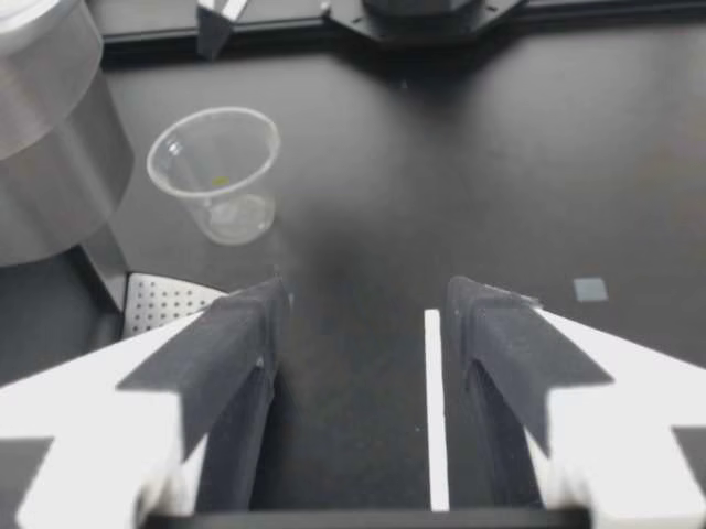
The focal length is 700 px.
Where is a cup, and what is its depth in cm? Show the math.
Pixel: (212, 160)
Edge pixels: (207, 236), (216, 109)
Size in the image = √((216 - 207)² + (236 - 109)²) = 127 px
Actual size ≈ 9.4 cm
Depth = focal length × actual size / size in the image = 700 × 9.4 / 127 = 51.8 cm
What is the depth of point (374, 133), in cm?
58.4
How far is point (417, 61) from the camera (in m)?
0.640
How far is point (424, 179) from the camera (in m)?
0.545
